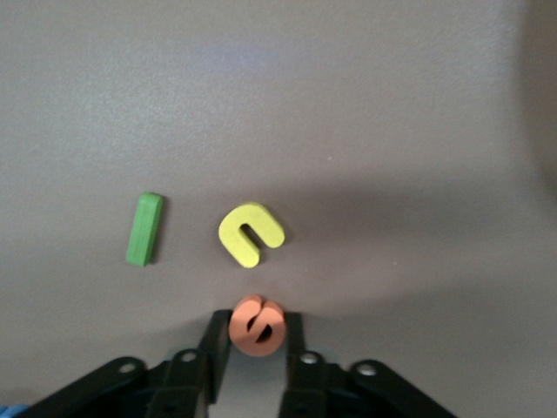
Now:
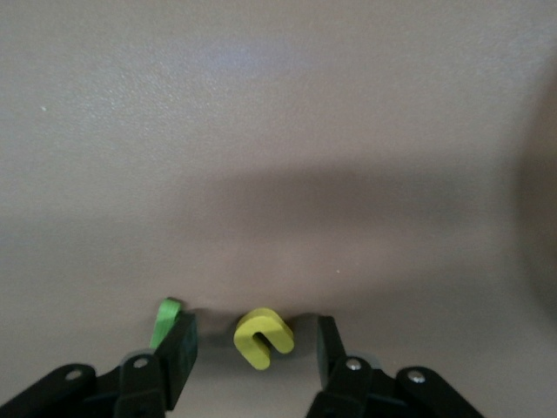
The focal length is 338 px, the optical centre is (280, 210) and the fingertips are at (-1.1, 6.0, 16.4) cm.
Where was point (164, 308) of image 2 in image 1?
[144, 200]
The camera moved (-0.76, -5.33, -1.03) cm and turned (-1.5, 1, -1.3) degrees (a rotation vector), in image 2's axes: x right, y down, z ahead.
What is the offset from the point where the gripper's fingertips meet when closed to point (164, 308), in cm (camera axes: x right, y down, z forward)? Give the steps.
In image 1: (144, 200)
Lens distortion: small
Without the rotation = (144, 200) rotated by (1.5, -1, 1.3) degrees = (137, 188)
Parallax in y = 188 − 308 = -120 px
Pixels from centre = 188 − 210 = -22 px
Depth = (focal length × move down − pixels from centre × move ahead) ÷ parallax = (338 × (-5.33) − (-22) × (-1.03)) ÷ (-120) = (-1801.54 − 22.66) ÷ (-120) = -1824.2 ÷ (-120) = 15.2 cm
Right of the camera = (x − centre x) × depth ÷ focal length = (164 − 280) × 15.2 ÷ 338 = -5.2 cm
Down from the camera = (y − centre y) × depth ÷ focal length = (308 − 210) × 15.2 ÷ 338 = 4.4 cm
Offset = (right, down, depth) − fingertips = (-5.2, 4.4, 15.2) − (-1.1, 6.0, 16.4) = (-4.1, -1.6, -1.2) cm
Would the fingertips close on that exact spot? maybe
